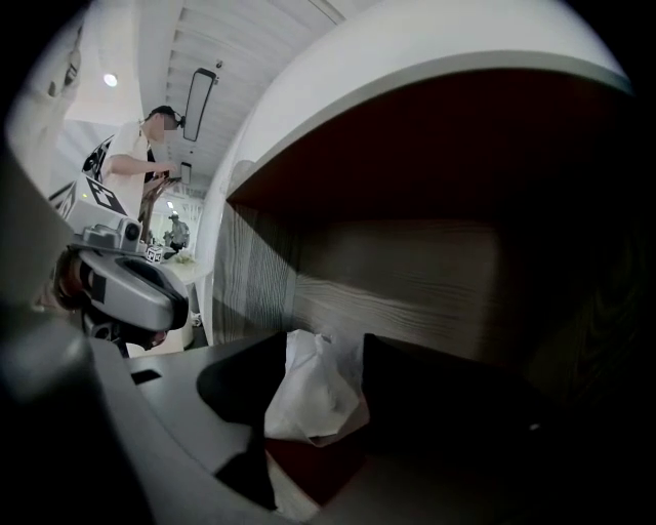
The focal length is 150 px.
[request] From the camera, how far is the surface at (468, 275)?
[reply] Its depth is about 0.111 m.
[request] Estimate the distance between the camera and the surface at (218, 205).
[reply] 1.079 m.
[request] What is the true 3D distance from the surface at (438, 290) to the surface at (469, 252)?
[reply] About 0.046 m.
[request] Which one is less deep in the scene, the surface at (381, 235) or the surface at (469, 252)?
[reply] The surface at (469, 252), it seems.
[request] Estimate how far from the lens the surface at (438, 290) is.
[reply] Around 0.128 m.
[request] Does the surface at (355, 245) sit beyond the 0.32 m mark from the camera?
[reply] No
[request] Find the real distance, not the image one, between the surface at (355, 245) and the surface at (381, 235).
[reply] About 0.037 m, straight-line.
[request] If I drew a straight line from the surface at (220, 316) to the surface at (218, 205), how long would it be?
[reply] The distance is about 1.290 m.
